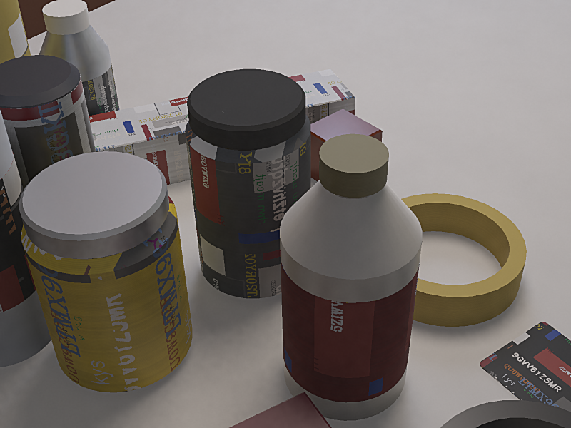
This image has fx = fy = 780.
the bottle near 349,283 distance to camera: 34.1 cm
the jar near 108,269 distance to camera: 35.9 cm
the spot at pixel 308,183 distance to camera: 44.1 cm
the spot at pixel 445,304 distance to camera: 44.0 cm
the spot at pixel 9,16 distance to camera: 48.8 cm
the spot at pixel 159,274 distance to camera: 37.9 cm
